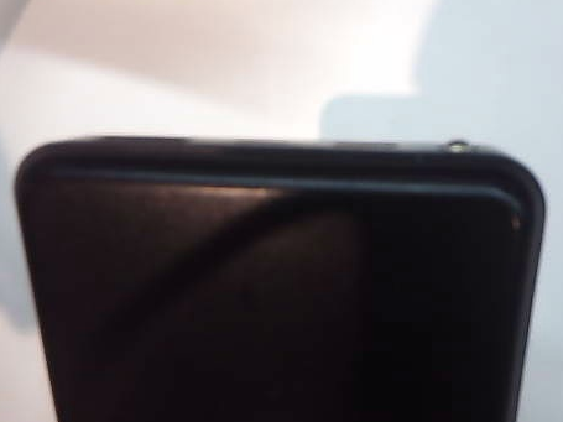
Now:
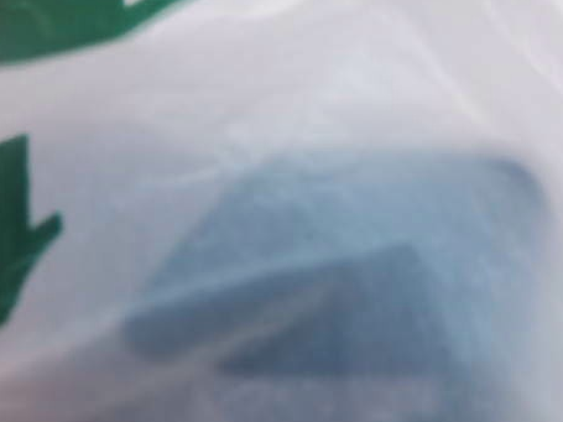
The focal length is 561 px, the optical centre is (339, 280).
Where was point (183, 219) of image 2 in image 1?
out of view
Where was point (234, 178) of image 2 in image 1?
out of view
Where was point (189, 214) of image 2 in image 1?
out of view
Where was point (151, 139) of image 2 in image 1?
out of view
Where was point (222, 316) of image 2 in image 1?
out of view
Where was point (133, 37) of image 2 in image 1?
out of view
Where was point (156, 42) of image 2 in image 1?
out of view
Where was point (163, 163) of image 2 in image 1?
out of view
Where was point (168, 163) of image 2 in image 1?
out of view
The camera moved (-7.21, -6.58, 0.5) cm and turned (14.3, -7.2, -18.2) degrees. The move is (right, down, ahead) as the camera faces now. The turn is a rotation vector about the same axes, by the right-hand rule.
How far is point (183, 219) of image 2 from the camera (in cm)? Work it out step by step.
In image 1: out of view, so can't triangulate
Depth by eye ≈ 22.7 cm
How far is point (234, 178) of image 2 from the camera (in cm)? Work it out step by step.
In image 1: out of view, so can't triangulate
Depth by eye ≈ 23.4 cm
